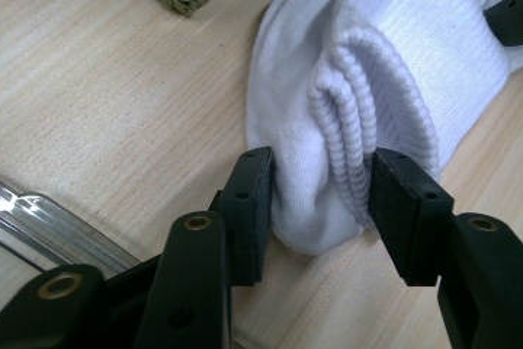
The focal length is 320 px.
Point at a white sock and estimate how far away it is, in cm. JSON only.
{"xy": [378, 73], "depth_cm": 8.8}
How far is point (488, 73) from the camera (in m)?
0.13
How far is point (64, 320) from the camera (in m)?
0.05
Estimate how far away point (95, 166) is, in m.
0.10
